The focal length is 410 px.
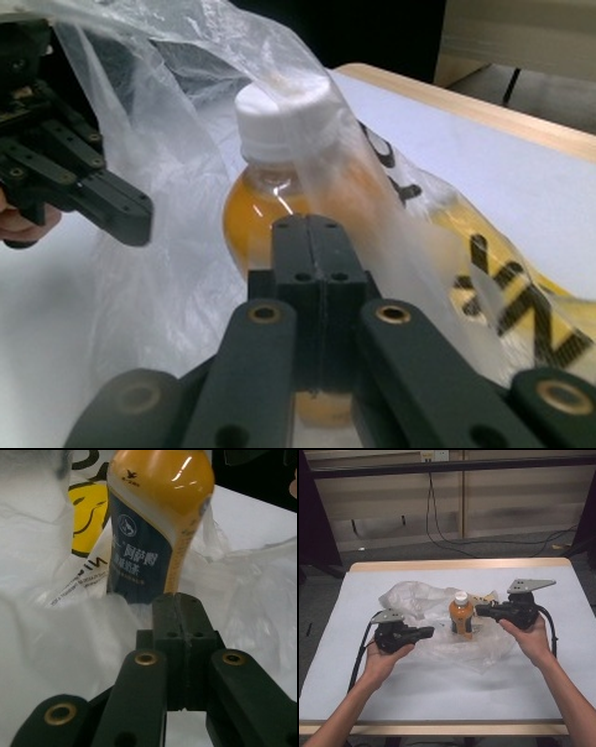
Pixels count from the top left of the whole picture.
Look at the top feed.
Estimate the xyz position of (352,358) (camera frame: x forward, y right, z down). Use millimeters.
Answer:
(80, 11, 26)

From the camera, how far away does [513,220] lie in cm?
30.3

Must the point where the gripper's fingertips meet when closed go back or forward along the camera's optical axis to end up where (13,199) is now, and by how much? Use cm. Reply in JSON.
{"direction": "forward", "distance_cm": 8.4}

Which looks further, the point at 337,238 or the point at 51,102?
the point at 51,102

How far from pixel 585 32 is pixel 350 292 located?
160.6 centimetres

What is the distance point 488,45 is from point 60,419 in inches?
68.28

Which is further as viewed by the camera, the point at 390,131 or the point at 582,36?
the point at 582,36

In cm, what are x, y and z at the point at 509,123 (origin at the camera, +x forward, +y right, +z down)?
(43.0, 21.6, -10.2)

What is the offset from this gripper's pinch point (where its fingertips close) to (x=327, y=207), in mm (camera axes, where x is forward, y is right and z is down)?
(32, 10, -12)

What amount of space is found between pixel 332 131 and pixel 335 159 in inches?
0.40

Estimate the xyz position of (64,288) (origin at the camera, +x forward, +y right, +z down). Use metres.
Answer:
(0.317, -0.191, 0.053)

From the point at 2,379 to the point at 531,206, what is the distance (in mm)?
394

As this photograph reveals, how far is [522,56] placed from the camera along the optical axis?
1.466 m

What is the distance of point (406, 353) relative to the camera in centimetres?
6.2

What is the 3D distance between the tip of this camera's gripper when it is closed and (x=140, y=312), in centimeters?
21.4

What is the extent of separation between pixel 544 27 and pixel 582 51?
14.0cm

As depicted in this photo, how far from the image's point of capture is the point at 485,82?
190.8 cm

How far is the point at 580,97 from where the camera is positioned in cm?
169.1

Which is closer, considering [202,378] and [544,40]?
[202,378]

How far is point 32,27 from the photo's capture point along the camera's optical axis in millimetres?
192

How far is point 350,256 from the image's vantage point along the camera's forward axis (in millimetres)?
90

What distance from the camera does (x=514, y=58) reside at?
148.8 centimetres

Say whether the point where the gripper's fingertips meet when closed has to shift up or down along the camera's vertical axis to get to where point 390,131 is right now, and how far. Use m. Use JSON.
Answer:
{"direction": "up", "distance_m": 0.101}

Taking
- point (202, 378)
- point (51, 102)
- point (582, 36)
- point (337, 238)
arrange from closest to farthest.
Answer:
point (202, 378) → point (337, 238) → point (51, 102) → point (582, 36)

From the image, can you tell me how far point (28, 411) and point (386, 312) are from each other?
0.265 meters

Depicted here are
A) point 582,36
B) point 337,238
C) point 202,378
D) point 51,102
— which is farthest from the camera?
point 582,36

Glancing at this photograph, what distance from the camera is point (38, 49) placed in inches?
7.81
